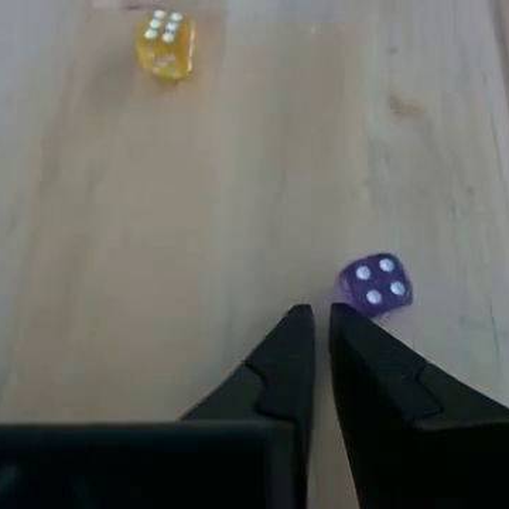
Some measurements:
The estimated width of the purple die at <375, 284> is 0.015 m.
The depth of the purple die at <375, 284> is 0.106 m.
